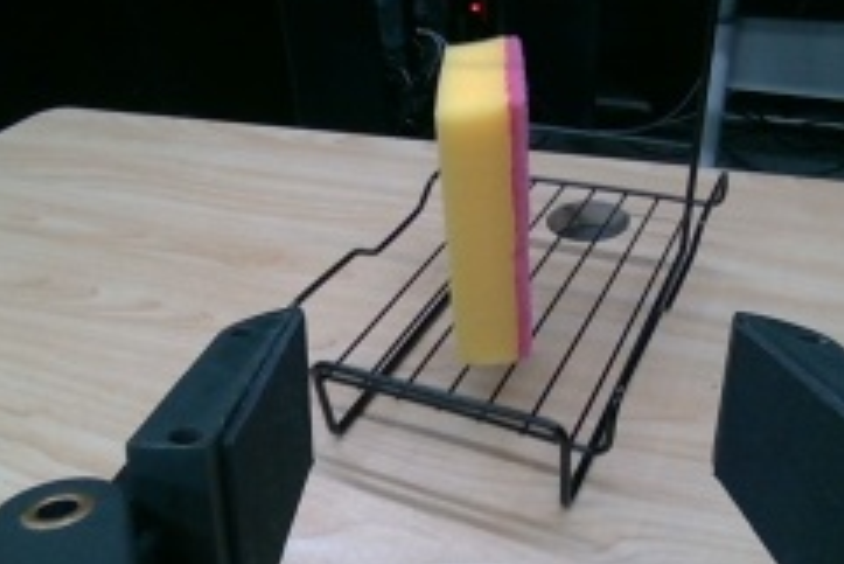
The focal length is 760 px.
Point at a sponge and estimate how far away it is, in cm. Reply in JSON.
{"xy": [485, 85], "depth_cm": 25.7}
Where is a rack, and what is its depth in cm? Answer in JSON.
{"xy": [611, 236], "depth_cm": 44.1}
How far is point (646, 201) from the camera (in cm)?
46.8
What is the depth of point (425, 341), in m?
0.382
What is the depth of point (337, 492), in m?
0.309
